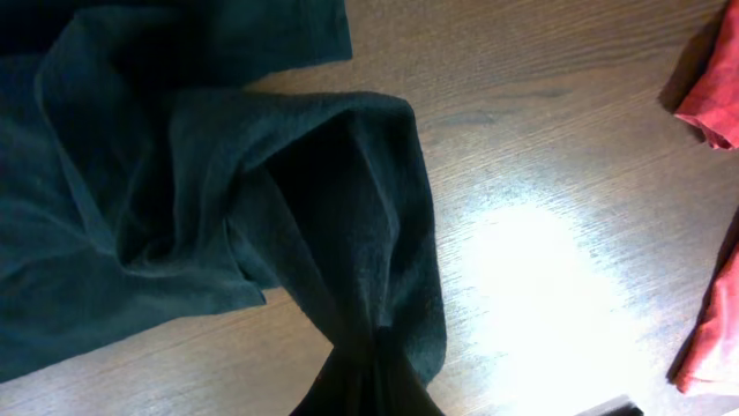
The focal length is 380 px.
Input: Of the spot at (631, 180) and the spot at (99, 221), which is a longer way from the camera?
Output: spot at (631, 180)
Input: Of the spot at (606, 336) and the spot at (29, 379), which is a longer way from the camera?
Output: spot at (606, 336)
Input: Please report the distance between the lens and the spot at (601, 336). [inches] Roughly is fine. Digits only.
Output: 13
Input: how far away is the spot at (734, 225) from the camera in this shot
[inches] Roughly is fine. Digits only.
Output: 13
Input: Less than 30 inches from the camera: is that where the spot at (685, 232) is? (Y/N)
Output: Y.
